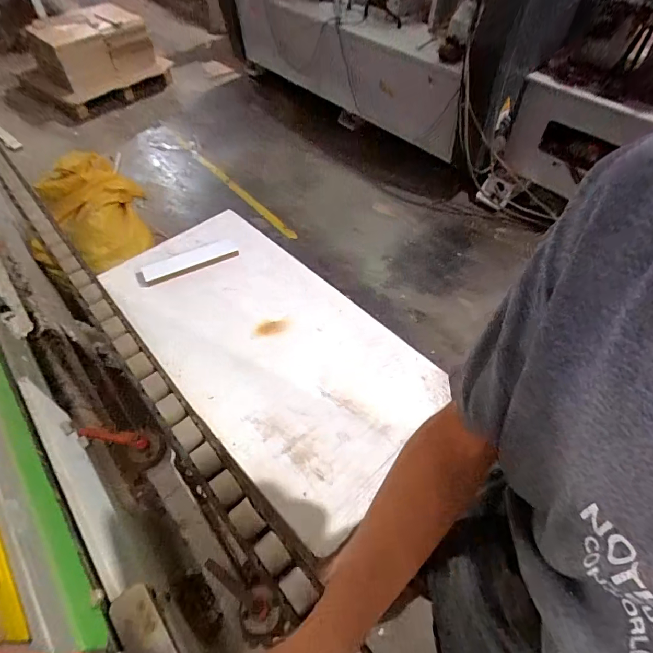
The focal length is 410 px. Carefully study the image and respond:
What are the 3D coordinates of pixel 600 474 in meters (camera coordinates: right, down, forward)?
(0.150, 0.081, 0.225)

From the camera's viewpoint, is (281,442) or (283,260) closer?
(281,442)

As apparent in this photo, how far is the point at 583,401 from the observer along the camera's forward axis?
237 mm

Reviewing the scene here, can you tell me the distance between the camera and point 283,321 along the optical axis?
76.7 centimetres

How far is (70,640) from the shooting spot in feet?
0.922

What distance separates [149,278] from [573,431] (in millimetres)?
772

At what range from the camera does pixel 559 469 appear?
0.862 feet

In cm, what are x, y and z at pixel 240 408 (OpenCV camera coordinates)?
(-13.6, 13.0, 64.7)

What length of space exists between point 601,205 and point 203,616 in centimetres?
63.6

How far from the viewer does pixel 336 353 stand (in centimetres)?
72.4

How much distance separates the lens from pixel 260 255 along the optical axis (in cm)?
84.2

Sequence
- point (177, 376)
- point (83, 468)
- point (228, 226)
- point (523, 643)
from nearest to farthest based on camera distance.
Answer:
point (523, 643), point (83, 468), point (177, 376), point (228, 226)

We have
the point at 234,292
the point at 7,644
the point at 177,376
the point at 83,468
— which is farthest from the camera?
the point at 234,292

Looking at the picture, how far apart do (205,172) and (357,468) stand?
230.8cm

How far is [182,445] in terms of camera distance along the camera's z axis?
469 millimetres

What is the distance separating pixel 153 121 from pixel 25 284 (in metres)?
1.903

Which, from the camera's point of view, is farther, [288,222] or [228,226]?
[288,222]

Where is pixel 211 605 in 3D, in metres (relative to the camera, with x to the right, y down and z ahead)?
(-0.156, 0.380, 0.559)

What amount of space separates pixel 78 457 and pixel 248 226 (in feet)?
1.773

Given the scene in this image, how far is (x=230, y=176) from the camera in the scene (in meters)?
2.296

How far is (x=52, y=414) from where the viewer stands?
0.543m

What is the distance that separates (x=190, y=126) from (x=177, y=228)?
724 mm

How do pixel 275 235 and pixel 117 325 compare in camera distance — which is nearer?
pixel 117 325
